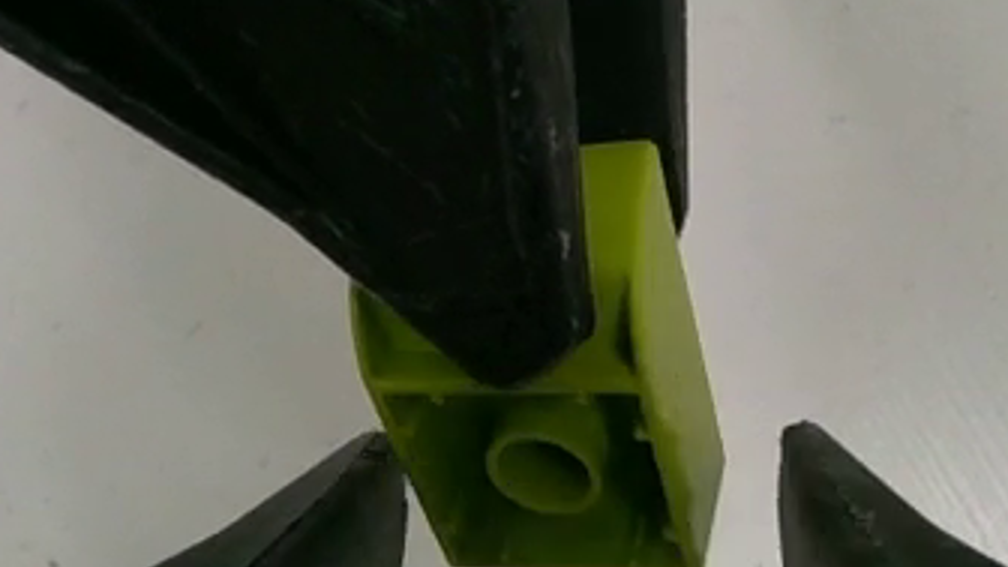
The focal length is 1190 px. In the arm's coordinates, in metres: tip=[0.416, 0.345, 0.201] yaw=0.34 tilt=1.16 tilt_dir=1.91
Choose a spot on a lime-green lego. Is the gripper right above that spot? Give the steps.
Lime-green lego: at (583, 472)
Where the gripper would land: (591, 455)
Error right in the picture ≈ 0.001 m
Error up in the picture ≈ -0.004 m
Picture right, in the arm's axes = (cos(yaw), sin(yaw)) = (cos(0.34), sin(0.34)) = (0.943, 0.333)
Picture up, in the arm's axes = (-sin(yaw), cos(yaw)) = (-0.333, 0.943)
Move = error right × picture right + error up × picture up = 0.001 × (0.943, 0.333) + (-0.004) × (-0.333, 0.943) = (0.002, -0.003) m
Target = tip + move = (0.416, 0.345) + (0.002, -0.003) = (0.418, 0.342) m
Distance to move = √(0.002² + (-0.003)²) = 0.004 m
Lined up (within 0.02 m)? 0.004 < 0.02, so yes
